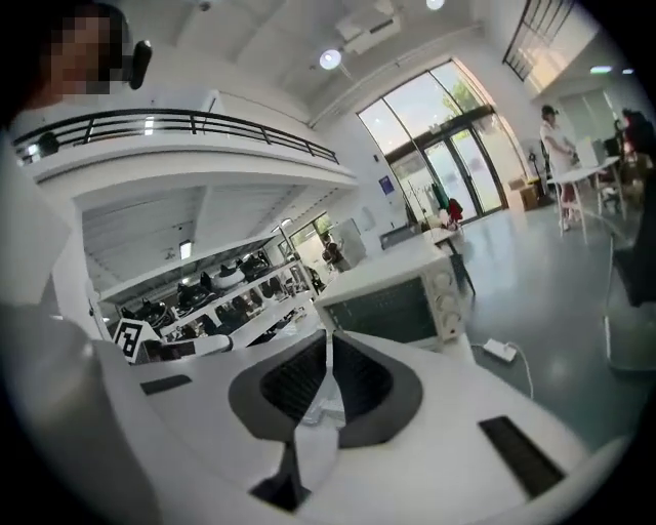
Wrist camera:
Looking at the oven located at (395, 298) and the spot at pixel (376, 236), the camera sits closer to the oven located at (395, 298).
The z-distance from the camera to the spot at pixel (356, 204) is 442 cm.
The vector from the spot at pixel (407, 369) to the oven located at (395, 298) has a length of 40 cm.
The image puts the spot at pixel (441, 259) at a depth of 33 cm.
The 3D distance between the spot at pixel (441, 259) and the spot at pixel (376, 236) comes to 418 cm.
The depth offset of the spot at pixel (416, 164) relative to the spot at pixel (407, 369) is 336 cm.
